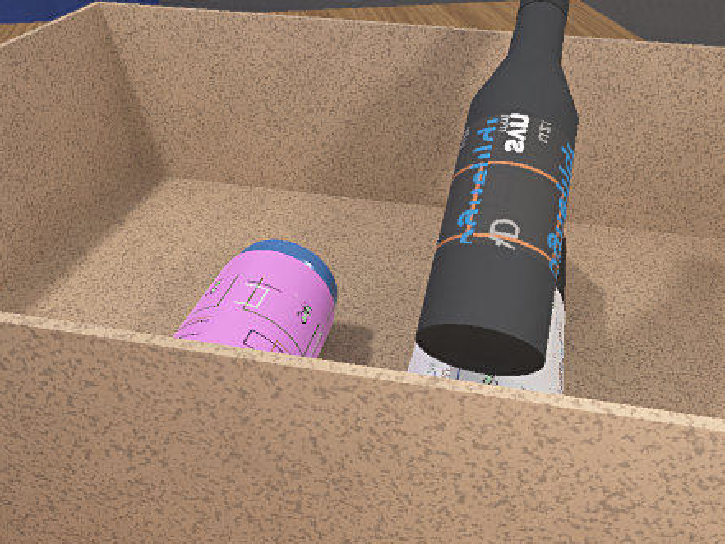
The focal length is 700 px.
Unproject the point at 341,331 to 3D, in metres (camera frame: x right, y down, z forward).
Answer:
(-0.015, 0.042, 0.510)

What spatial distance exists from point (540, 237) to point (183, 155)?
0.462 metres

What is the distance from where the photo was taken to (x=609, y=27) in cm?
112.4

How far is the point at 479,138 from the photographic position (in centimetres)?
34.4

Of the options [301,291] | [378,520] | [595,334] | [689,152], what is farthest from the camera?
[689,152]

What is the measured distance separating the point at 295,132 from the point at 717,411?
0.415 m

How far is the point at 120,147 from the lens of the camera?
0.682 m

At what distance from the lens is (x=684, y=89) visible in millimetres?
528

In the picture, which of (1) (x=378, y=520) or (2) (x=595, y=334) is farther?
(2) (x=595, y=334)

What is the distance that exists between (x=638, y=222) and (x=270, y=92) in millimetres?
347

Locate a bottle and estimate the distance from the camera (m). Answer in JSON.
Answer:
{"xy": [507, 206], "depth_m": 0.317}

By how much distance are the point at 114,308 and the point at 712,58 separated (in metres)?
0.490

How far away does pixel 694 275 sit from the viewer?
21.69 inches

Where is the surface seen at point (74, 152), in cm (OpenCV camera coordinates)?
(-24.6, -10.4, 61.8)

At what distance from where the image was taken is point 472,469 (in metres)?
0.247

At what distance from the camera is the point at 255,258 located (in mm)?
445

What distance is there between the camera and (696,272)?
1.819 feet
